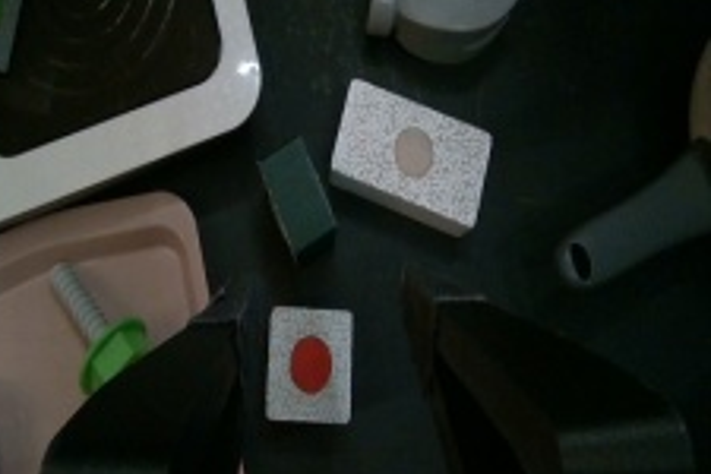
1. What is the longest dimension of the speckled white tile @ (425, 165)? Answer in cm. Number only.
6.5
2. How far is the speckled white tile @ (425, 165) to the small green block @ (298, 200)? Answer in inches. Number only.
2.3
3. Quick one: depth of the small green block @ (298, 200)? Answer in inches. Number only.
8.0
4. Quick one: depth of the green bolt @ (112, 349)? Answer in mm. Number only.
195
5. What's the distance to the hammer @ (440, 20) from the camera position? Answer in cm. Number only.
22.2
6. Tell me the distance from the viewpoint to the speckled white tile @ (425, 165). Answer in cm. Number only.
21.6
